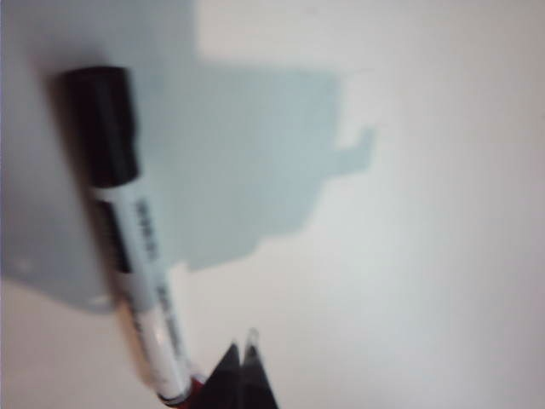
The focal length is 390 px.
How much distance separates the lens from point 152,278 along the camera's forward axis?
0.453 ft

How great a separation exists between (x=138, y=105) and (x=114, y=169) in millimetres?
22

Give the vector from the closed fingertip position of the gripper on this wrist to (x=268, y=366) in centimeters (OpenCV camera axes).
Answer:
(0.3, 4.8, 11.3)

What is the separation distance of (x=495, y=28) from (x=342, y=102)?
2.86 inches

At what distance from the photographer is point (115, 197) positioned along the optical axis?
4.57 inches

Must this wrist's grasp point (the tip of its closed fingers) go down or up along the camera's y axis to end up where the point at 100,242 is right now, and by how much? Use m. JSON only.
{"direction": "up", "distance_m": 0.025}

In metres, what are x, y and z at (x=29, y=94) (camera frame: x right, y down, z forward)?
(-0.068, -0.030, 0.106)

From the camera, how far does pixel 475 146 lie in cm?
18.9

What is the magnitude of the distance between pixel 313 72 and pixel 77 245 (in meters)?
0.101

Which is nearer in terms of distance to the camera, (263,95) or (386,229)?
(263,95)

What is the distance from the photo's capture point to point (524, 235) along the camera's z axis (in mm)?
250

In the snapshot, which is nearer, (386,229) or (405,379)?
(386,229)

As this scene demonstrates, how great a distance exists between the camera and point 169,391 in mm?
167

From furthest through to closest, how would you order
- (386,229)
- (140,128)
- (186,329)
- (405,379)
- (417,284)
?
1. (405,379)
2. (417,284)
3. (386,229)
4. (186,329)
5. (140,128)

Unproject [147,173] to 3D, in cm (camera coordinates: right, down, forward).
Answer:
(-4.4, -1.1, 13.0)

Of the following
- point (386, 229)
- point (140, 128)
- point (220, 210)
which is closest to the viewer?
point (140, 128)

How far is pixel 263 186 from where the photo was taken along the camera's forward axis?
151 millimetres

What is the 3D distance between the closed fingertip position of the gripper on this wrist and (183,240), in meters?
0.065

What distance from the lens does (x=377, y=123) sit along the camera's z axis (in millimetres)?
158

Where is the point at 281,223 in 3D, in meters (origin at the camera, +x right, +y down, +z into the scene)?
(0.001, 0.008, 0.164)

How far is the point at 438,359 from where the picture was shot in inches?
11.32

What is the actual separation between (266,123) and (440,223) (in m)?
0.122

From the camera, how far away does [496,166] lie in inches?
7.99

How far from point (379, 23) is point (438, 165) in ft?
0.256

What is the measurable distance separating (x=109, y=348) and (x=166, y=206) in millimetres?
68

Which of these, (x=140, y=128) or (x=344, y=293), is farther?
(x=344, y=293)

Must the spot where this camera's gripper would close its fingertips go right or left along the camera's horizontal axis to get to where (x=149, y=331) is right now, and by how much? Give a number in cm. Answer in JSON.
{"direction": "left", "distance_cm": 4.0}
